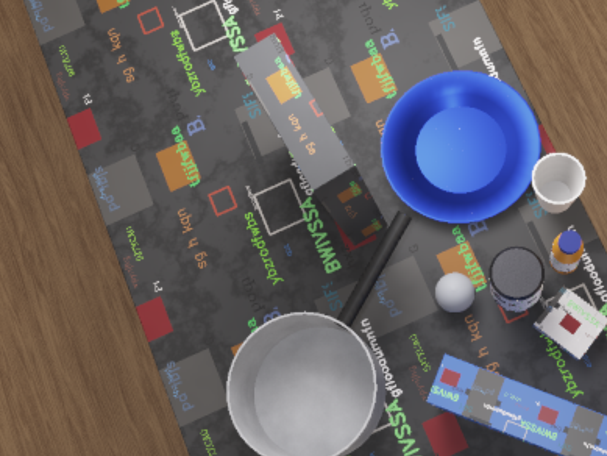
- Less than 0.61 meters from the camera: is that where the pot near (311,378) is?
- no
- Estimate depth: the spot at pixel (482,180).
- 1.31 meters
- Distance of the box near (570,322) from the lens?
- 1.21 meters
